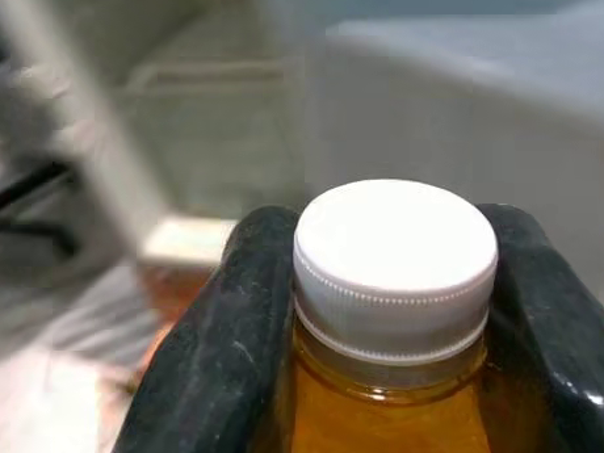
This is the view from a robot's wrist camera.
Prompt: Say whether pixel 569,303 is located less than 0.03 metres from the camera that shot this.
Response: No.

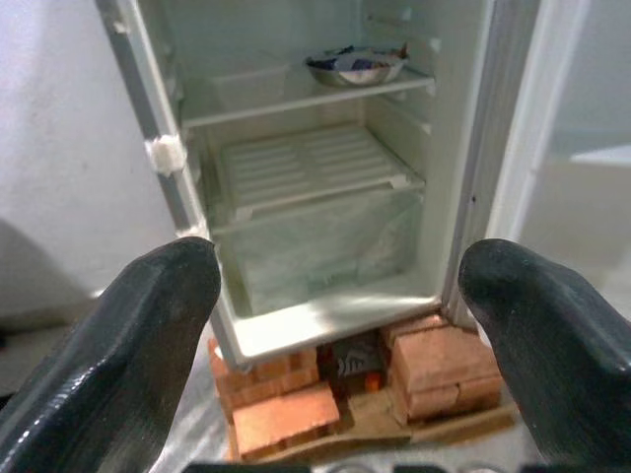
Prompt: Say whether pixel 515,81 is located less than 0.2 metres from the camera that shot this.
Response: No.

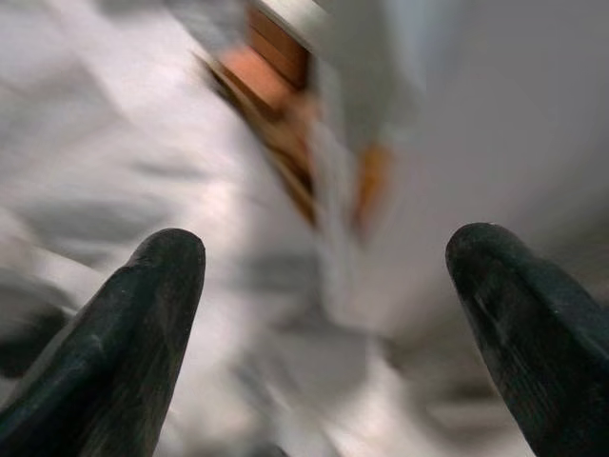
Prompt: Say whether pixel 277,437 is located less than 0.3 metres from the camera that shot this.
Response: No.

